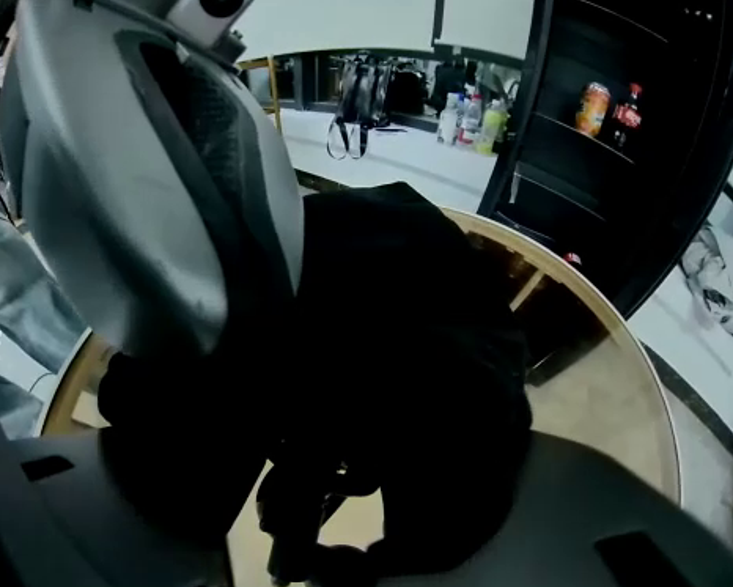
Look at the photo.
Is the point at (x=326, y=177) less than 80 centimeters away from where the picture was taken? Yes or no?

no

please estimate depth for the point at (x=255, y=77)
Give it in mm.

approximately 1483 millimeters

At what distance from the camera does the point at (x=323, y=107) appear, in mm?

approximately 1149 millimeters

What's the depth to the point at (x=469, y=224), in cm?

approximately 32.8 centimeters

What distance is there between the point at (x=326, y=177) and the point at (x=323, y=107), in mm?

approximately 499 millimeters

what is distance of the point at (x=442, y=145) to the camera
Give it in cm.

approximately 83.6 centimeters

